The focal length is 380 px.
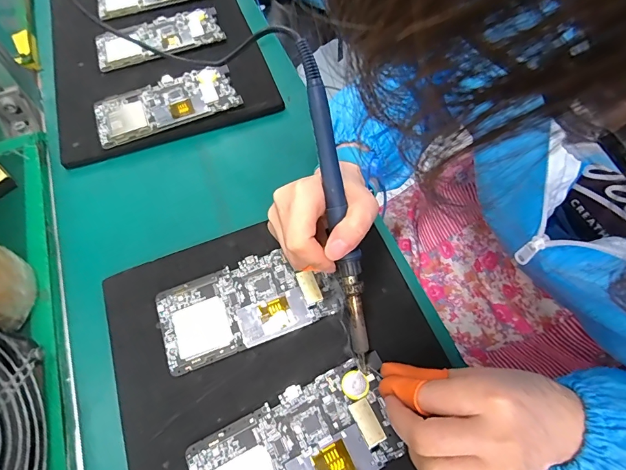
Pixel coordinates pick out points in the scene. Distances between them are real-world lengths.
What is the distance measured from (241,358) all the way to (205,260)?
94 millimetres

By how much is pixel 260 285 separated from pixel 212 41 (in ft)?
1.080

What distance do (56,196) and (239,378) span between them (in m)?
0.269

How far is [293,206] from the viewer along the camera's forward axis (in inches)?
10.25

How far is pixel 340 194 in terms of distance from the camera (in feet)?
0.884

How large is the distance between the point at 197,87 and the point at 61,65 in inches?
7.27

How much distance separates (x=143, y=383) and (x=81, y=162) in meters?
0.244

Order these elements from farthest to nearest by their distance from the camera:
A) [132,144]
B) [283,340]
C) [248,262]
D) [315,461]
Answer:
1. [132,144]
2. [248,262]
3. [283,340]
4. [315,461]

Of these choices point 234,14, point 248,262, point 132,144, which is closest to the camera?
point 248,262

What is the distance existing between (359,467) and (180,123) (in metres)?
0.361

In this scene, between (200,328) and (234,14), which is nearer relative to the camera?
(200,328)

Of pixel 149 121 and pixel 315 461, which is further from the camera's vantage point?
pixel 149 121

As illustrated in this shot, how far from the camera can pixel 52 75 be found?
45.8cm

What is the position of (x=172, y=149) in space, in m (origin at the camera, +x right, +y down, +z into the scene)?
(-0.154, -0.094, 0.416)

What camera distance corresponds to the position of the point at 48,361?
0.295 m

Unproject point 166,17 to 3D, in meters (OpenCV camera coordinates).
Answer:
(-0.190, -0.283, 0.491)

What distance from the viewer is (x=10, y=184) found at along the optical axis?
0.367 metres

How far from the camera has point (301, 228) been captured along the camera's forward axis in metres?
0.252

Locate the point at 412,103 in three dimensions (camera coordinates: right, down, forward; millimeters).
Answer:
(94, -123, 354)

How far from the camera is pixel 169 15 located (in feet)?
1.609

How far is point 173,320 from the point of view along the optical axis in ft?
1.024

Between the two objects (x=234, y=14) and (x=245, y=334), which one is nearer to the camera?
(x=245, y=334)

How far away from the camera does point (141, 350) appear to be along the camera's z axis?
307mm
